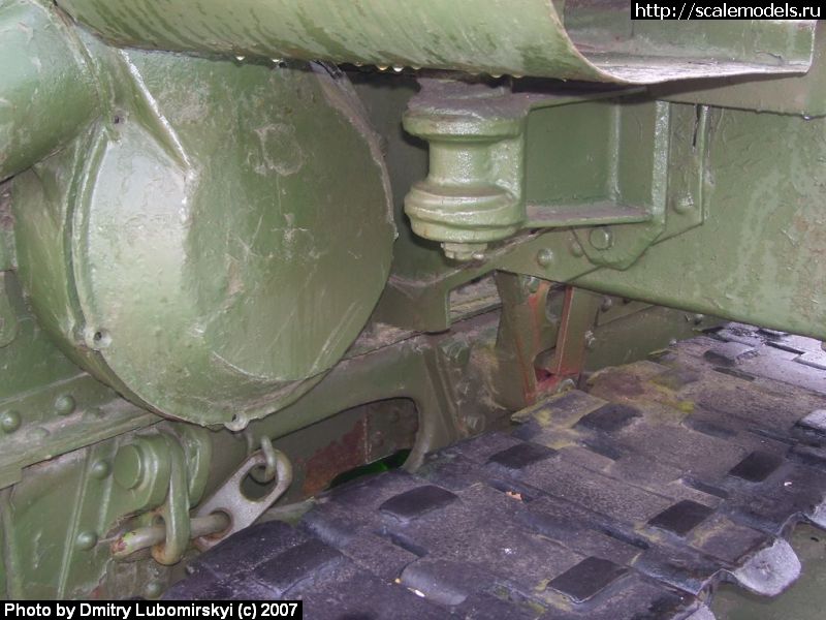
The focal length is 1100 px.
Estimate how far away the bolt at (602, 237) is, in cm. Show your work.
Opposite edges: (588, 239), (612, 239)
Physical span: about 2.9 cm
Span in pixels = 612 - 588 = 24 px
Depth = focal length * physical span / span in pixels = 1100 * 2.9 / 24 = 132.9 cm
